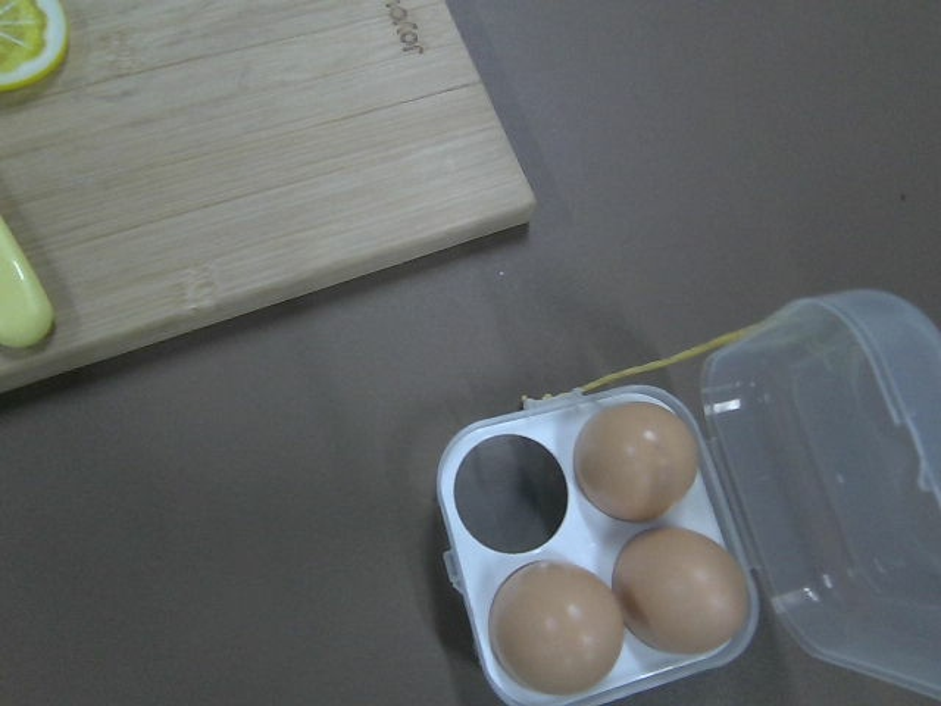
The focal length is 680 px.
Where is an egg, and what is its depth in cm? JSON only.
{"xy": [556, 628], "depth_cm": 21.0}
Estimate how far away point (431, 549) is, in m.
0.268
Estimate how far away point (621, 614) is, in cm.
22.7
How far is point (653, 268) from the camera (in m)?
0.314
